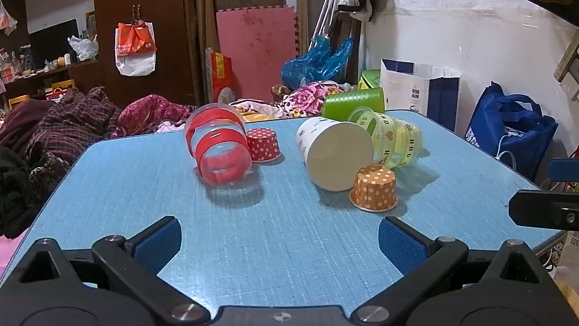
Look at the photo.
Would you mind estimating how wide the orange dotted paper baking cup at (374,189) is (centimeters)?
4 centimetres
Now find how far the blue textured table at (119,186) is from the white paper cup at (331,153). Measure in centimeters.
24 centimetres
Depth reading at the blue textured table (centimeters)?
33 centimetres
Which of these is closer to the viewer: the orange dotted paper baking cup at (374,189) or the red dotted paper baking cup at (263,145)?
the orange dotted paper baking cup
